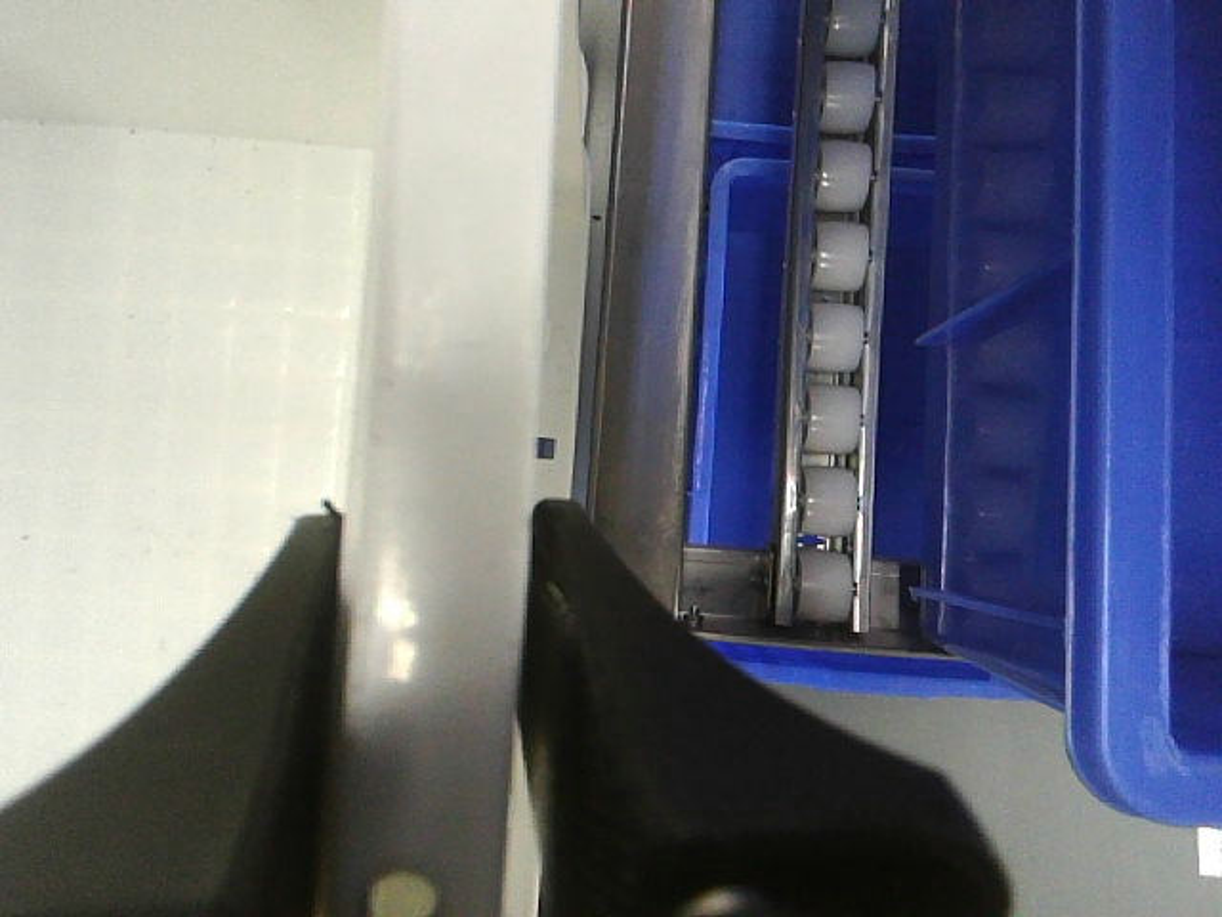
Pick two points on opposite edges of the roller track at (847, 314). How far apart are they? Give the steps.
Physical size ~ 3.9 cm
Opposite edges: (788, 312), (881, 316)
Size in pixels = sqrt((881 - 788)**2 + (316 - 312)**2) = 93 px
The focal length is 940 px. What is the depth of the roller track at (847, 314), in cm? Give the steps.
Distance = focal length * physical size / size in pixels = 940 * 3.9 / 93 = 39.4 cm
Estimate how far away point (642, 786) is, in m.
0.062
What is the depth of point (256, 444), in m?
0.298
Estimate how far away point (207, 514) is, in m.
0.296
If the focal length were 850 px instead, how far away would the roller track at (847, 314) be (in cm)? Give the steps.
Distance = focal length * physical size / size in pixels = 850 * 3.9 / 93 = 35.6 cm
